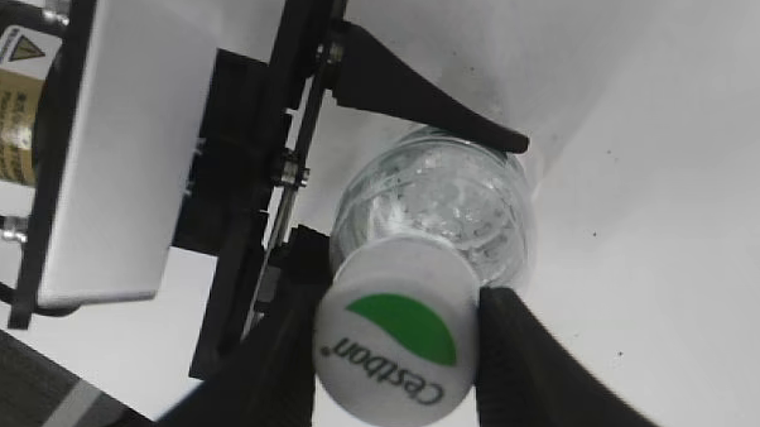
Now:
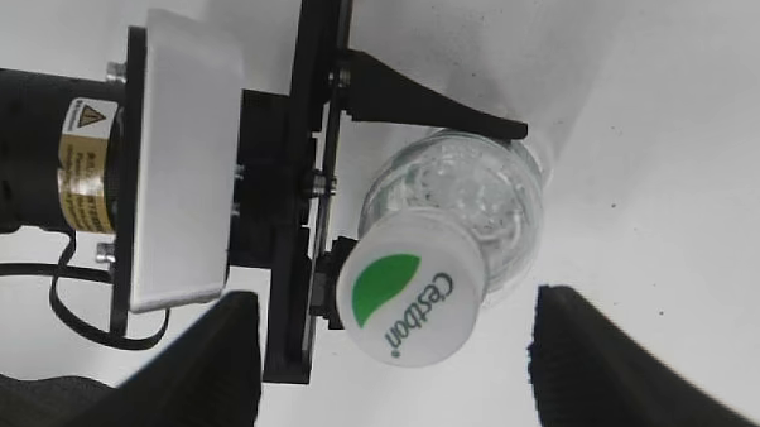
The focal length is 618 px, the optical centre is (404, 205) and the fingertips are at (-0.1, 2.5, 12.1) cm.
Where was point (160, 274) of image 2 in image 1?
[81, 269]
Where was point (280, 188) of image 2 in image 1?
[244, 172]
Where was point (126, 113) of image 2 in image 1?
[64, 60]
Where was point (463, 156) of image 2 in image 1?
[458, 171]
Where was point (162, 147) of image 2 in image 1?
[104, 110]
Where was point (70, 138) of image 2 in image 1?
out of view
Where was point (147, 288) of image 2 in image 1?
[61, 282]
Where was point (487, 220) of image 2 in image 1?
[475, 244]
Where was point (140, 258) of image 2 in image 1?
[59, 242]
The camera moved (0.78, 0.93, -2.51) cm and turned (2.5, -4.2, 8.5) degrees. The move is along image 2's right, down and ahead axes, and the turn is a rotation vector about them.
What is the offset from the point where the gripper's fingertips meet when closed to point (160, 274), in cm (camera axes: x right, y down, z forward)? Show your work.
Match in image 1: (81, 269)
Lens distortion: small
Corrected for the turn = (81, 269) rotated by (-2.5, 4.2, -8.5) degrees = (149, 336)
Disparity in y = 336 − 274 = 62 px
Pixels from centre = 336 − 205 = 131 px
Depth = (focal length × move down − pixels from centre × move ahead) ÷ disparity = (618 × 0.93 − 131 × (-2.51)) ÷ 62 = (574.74 − (-328.81)) ÷ 62 = 903.55 ÷ 62 = 14.6 cm
Right of the camera = (x − centre x) × depth ÷ focal length = (160 − 404) × 14.6 ÷ 618 = -5.8 cm
Down from the camera = (y − centre y) × depth ÷ focal length = (274 − 205) × 14.6 ÷ 618 = 1.6 cm
Offset = (right, down, depth) − fingertips = (-5.8, 1.6, 14.6) − (-0.1, 2.5, 12.1) = (-5.7, -0.9, 2.5) cm
Between the fingers? no
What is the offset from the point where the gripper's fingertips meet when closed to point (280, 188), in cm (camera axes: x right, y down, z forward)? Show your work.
Match in image 1: (244, 172)
Lens distortion: small
Corrected for the turn = (244, 172) rotated by (-2.5, 4.2, -8.5) degrees = (290, 220)
Disparity in y = 220 − 188 = 32 px
Pixels from centre = 220 − 205 = 15 px
Depth = (focal length × move down − pixels from centre × move ahead) ÷ disparity = (618 × 0.93 − 15 × (-2.51)) ÷ 32 = (574.74 − (-37.65)) ÷ 32 = 612.39 ÷ 32 = 19.1 cm
Right of the camera = (x − centre x) × depth ÷ focal length = (280 − 404) × 19.1 ÷ 618 = -3.8 cm
Down from the camera = (y − centre y) × depth ÷ focal length = (188 − 205) × 19.1 ÷ 618 = -0.5 cm
Offset = (right, down, depth) − fingertips = (-3.8, -0.5, 19.1) − (-0.1, 2.5, 12.1) = (-3.7, -3.0, 7.0) cm
Between the fingers? no
